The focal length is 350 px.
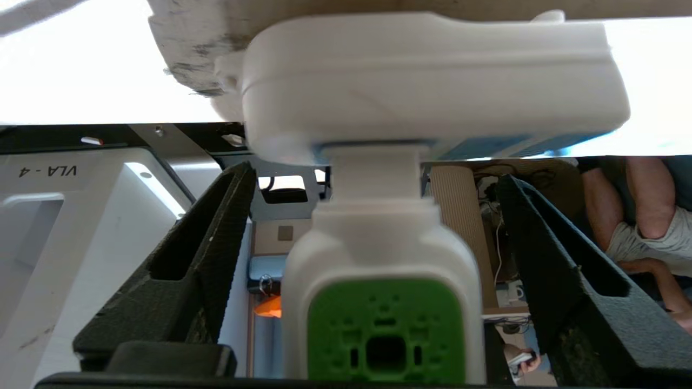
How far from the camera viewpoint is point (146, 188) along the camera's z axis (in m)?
0.393

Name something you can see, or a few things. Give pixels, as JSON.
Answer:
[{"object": "power strip", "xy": [432, 81]}]

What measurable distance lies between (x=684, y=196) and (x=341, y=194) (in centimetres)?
166.0

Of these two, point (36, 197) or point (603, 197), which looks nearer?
point (36, 197)

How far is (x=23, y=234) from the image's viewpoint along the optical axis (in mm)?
354

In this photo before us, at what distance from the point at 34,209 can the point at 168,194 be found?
130 mm

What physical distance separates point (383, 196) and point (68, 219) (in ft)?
1.223

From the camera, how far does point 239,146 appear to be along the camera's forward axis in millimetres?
363

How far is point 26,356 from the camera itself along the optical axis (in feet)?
0.938

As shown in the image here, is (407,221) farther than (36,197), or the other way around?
(36,197)

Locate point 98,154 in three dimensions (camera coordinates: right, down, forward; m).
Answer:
(-0.264, -0.040, 0.361)

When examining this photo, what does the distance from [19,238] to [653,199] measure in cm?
167.1

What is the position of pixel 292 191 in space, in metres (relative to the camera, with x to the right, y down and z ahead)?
(-0.070, -0.002, 0.444)

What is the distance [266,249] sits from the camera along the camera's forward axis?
1.522 meters

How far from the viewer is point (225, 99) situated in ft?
0.493

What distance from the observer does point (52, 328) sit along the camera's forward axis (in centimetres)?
29.4

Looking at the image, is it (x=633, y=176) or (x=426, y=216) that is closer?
(x=426, y=216)

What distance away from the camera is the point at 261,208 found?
1.499ft
